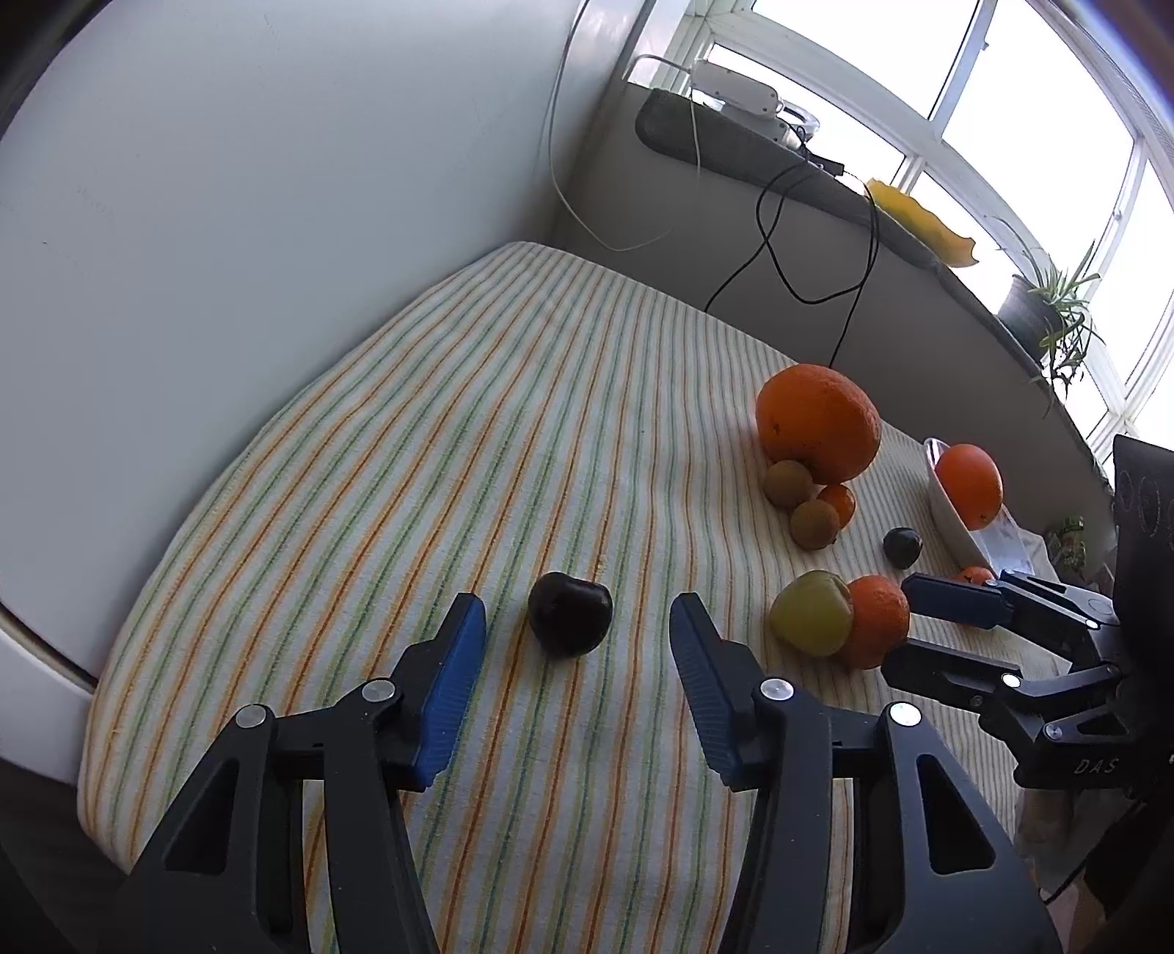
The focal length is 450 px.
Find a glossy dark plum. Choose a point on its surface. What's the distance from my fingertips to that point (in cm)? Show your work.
Where the fingertips would meet: pixel (576, 605), depth ≈ 13.1 cm
Glossy dark plum: pixel (571, 613), depth ≈ 12.0 cm
Ahead = object depth − fingertip depth = 12.0 − 13.1 = -1.1 cm
Right of the fingertips ≈ -0.2 cm
Down from the fingertips ≈ 0.0 cm
Straight-line distance = √(ahead² + right² + down²) = √((-1.1)² + (-0.2)² + 0.0²) = 1.1 cm
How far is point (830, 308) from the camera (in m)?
0.499
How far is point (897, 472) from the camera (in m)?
0.306
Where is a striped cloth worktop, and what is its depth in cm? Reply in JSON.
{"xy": [441, 441], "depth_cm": 16.9}
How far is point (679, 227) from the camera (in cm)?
48.1
